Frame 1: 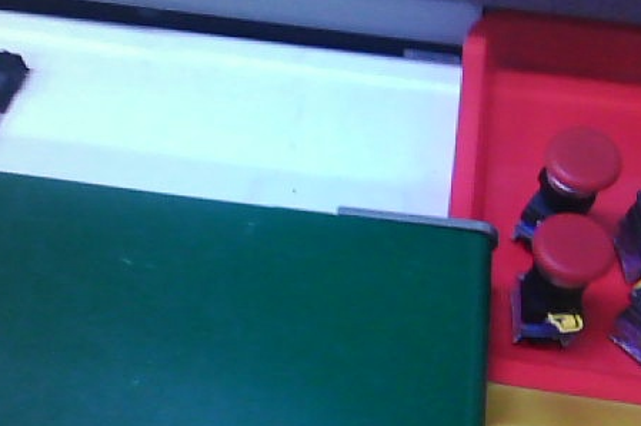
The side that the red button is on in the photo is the right.
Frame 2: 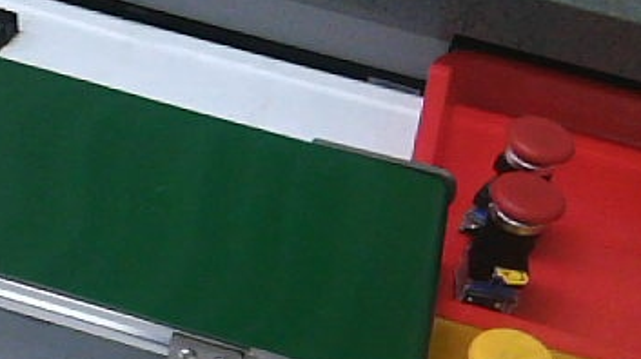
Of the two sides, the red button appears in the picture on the right.
